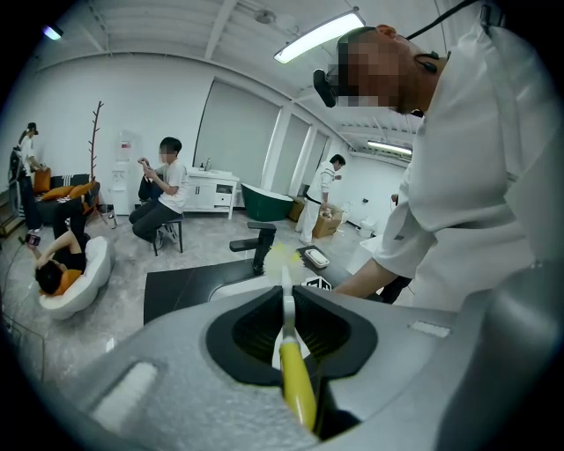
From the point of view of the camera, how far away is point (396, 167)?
340.4 cm

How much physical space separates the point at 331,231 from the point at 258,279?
2.982m

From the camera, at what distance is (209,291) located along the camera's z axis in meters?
0.346

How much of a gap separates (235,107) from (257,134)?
2.405ft

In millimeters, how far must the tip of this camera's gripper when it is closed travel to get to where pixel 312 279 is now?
347

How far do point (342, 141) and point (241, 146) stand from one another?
3.441 metres

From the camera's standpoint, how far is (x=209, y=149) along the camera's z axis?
7.129 feet

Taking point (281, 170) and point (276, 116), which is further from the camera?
point (281, 170)

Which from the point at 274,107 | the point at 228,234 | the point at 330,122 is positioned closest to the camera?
the point at 228,234

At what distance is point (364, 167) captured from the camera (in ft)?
13.918

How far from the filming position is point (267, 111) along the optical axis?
241.2 centimetres

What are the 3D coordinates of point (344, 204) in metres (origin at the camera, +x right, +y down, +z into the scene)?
(2.203, -0.617, 4.664)

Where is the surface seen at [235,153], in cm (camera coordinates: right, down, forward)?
(-101.9, -141.7, 251.2)

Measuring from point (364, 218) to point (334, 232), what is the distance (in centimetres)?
200.6

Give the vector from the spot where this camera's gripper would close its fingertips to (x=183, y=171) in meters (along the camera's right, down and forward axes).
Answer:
(-1.075, -0.585, 1.052)

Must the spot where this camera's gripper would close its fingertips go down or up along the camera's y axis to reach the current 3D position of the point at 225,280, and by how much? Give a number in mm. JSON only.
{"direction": "down", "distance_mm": 146}

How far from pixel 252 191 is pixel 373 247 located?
7.188ft

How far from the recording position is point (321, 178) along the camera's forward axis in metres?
2.142

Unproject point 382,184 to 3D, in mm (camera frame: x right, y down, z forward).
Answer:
(3326, -1251, 3823)

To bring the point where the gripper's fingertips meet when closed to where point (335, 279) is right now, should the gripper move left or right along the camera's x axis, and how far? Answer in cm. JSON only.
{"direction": "right", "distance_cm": 22.6}

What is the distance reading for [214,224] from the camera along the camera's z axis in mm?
2137

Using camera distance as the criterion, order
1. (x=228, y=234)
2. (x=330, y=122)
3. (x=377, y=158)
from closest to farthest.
(x=228, y=234) < (x=330, y=122) < (x=377, y=158)

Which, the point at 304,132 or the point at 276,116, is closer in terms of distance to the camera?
the point at 276,116

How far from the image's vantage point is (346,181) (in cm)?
483.7

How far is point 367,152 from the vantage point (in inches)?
161.00

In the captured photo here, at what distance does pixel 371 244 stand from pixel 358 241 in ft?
6.089

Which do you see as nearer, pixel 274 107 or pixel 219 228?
pixel 219 228
